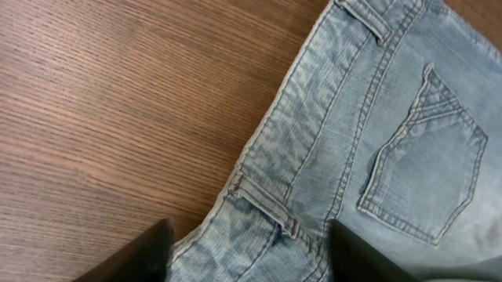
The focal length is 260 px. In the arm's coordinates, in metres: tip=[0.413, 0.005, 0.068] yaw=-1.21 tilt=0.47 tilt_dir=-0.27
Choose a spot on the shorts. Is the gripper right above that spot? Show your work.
Shorts: pixel (376, 117)
Going straight down, the gripper lands at: (215, 182)
Offset right in the image ~ 0.127 m
Offset up in the image ~ 0.045 m
Image right, in the arm's axes = (cos(yaw), sin(yaw)) = (cos(-1.21), sin(-1.21)) = (0.353, -0.936)
Image up, in the arm's axes = (-sin(yaw), cos(yaw)) = (0.936, 0.353)
Move = offset right * image right + offset up * image up = 0.127 * (0.353, -0.936) + 0.045 * (0.936, 0.353) = (0.087, -0.103) m
Target = tip + move = (0.413, 0.005) + (0.087, -0.103) = (0.500, -0.098) m
Distance to move = sqrt(0.087**2 + (-0.103)**2) = 0.135 m
Lined up (within 0.02 m)? 0.135 >= 0.02, so no
